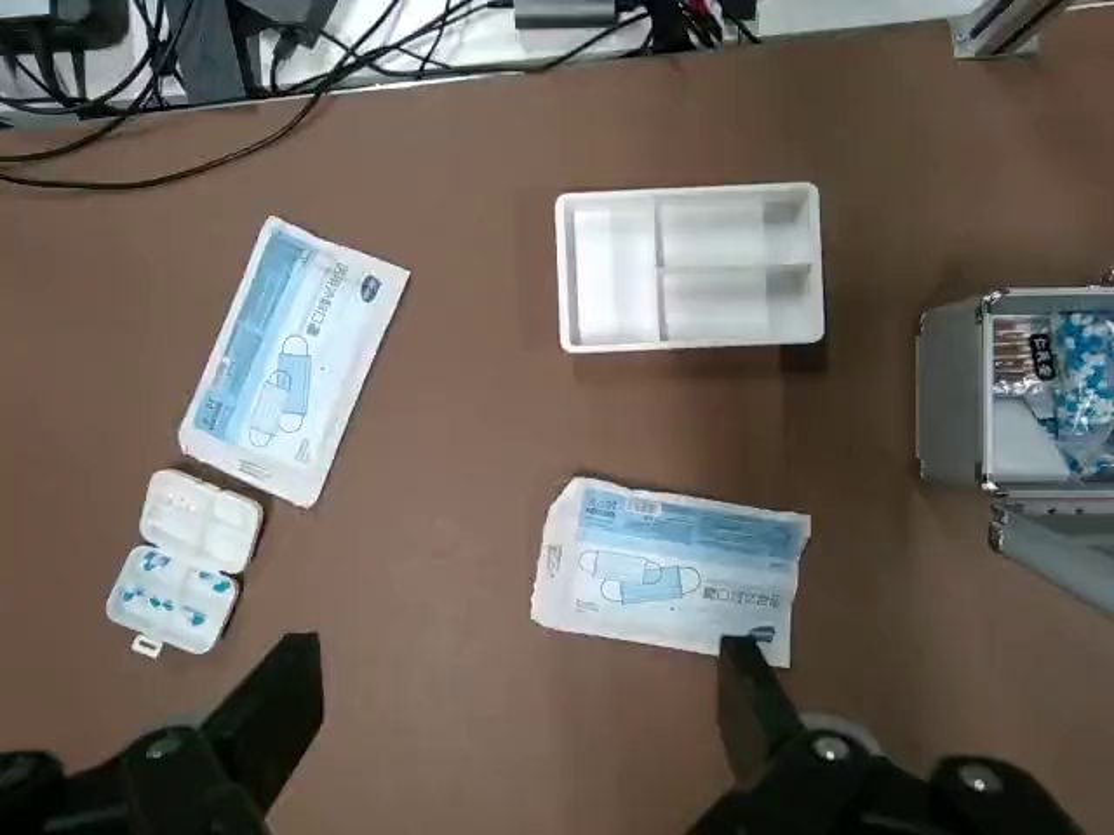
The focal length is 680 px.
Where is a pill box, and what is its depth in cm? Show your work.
Pixel: (176, 590)
Edge pixels: (151, 656), (212, 486)
Size in pixels = √((212 - 151)² + (656 - 486)²) = 181 px
Real size ≈ 17.5 cm
Depth = focal length × real size / size in pixels = 680 × 17.5 / 181 = 65.7 cm
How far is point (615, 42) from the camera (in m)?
0.639
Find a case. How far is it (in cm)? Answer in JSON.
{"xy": [1069, 508], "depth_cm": 50.5}
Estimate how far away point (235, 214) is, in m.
0.650
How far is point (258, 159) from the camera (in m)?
0.649
